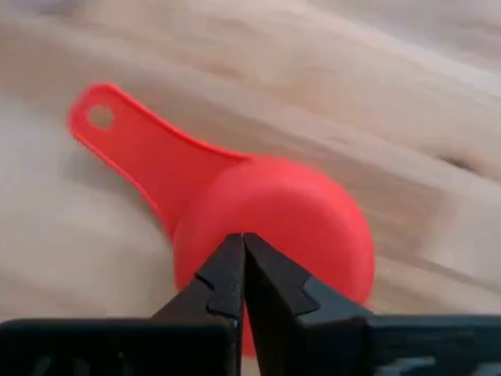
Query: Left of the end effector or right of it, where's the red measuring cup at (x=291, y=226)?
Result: right
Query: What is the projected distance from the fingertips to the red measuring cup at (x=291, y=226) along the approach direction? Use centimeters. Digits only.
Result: 2.0
